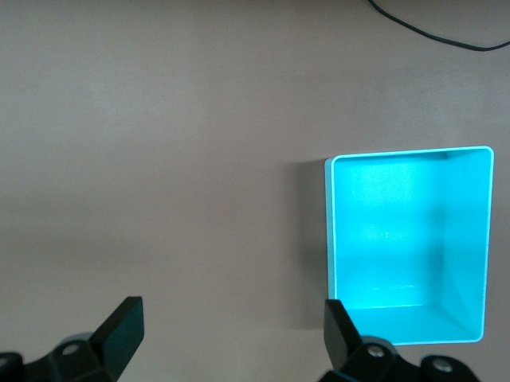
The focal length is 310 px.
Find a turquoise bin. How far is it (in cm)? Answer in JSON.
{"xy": [476, 239], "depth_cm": 49.3}
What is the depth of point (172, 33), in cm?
52.3
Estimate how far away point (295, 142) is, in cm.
55.0
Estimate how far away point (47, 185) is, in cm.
56.8
